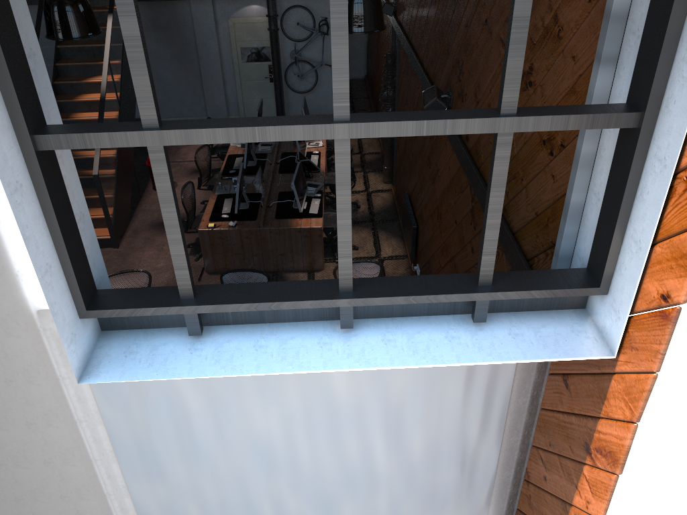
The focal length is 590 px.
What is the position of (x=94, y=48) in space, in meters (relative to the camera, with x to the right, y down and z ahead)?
(-4.25, -3.56, 10.14)

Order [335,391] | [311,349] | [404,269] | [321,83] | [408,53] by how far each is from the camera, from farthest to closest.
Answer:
[321,83] > [404,269] > [408,53] > [335,391] > [311,349]

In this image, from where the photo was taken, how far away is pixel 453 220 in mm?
5912

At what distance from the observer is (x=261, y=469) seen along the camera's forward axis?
3839 mm

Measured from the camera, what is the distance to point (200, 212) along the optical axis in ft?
33.6

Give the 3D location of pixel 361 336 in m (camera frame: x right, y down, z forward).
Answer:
(0.09, 0.37, 2.76)

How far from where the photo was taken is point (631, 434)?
2537 millimetres

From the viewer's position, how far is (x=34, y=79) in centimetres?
228

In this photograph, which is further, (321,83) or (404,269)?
(321,83)

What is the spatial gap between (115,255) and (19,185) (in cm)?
740

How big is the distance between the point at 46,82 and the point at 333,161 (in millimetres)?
9591

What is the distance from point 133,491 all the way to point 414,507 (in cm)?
190

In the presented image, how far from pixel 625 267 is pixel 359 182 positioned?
8.76 m

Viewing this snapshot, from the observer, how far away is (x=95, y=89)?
10.0 metres

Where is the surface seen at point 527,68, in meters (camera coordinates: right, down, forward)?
(1.11, -1.15, 3.60)

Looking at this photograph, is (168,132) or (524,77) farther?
(524,77)

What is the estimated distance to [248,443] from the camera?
370 centimetres

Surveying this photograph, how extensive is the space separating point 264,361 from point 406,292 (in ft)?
2.30

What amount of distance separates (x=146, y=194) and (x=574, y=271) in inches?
371

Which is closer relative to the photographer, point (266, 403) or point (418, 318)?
point (418, 318)

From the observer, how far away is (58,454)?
3676 mm

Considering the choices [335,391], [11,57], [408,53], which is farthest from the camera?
[408,53]

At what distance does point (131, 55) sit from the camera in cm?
204
